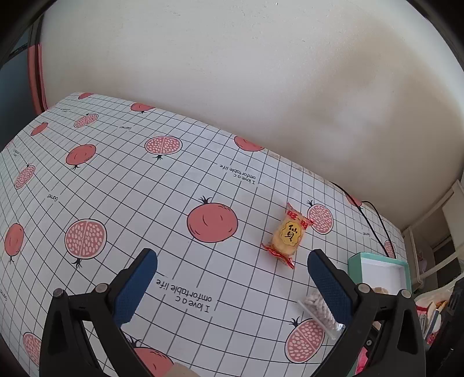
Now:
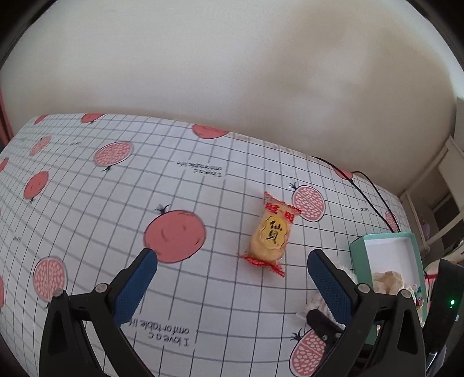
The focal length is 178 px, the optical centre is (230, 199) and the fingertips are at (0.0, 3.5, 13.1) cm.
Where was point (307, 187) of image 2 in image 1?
[321, 206]
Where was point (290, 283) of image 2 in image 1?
[296, 277]
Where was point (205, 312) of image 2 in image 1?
[227, 286]
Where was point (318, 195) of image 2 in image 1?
[329, 214]
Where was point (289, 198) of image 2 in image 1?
[305, 212]
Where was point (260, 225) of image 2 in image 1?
[281, 226]
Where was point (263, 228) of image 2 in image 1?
[283, 228]
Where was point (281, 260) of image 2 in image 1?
[292, 257]
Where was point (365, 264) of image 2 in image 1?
[359, 276]
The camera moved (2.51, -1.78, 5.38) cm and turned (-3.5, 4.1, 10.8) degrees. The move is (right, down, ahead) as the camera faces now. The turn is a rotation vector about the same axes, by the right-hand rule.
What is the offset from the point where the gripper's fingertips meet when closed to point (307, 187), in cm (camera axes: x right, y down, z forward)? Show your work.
Same point in image 1: (321, 206)
Lens distortion: small
Corrected for the turn = (321, 206) rotated by (3.5, -4.1, -10.8) degrees = (304, 180)
Shift in y = 180 - 187 = -7 px, too small to triangulate
Depth by eye: about 27.3 cm
Right of the camera: about 12.6 cm
Down from the camera: about -1.9 cm
Offset = (right, down, depth) - fingertips = (12.6, -1.9, 27.3) - (0.0, 3.5, 13.1) = (12.6, -5.4, 14.2) cm
Would closing now pinch that exact spot? no
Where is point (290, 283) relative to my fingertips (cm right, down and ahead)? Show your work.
Same point in image 1: (296, 277)
Lens distortion: significant, but it mostly cancels in the depth
Corrected for the turn = (296, 277) rotated by (3.5, -4.1, -10.8) degrees = (292, 251)
Shift in y = 251 - 283 = -32 px
Pixels from centre = 251 - 199 = 52 px
Depth = (focal length * move down - pixels from centre * move ahead) / shift = (178 * (-1.78) - 52 * 5.38) / (-32) = (-316.84 - 279.76) / (-32) = -596.6 / (-32) = 18.6 cm
Right of the camera: about 7.1 cm
Down from the camera: about 10.0 cm
Offset = (right, down, depth) - fingertips = (7.1, 10.0, 18.6) - (0.0, 3.5, 13.1) = (7.1, 6.5, 5.5) cm
Would closing now pinch that exact spot? no
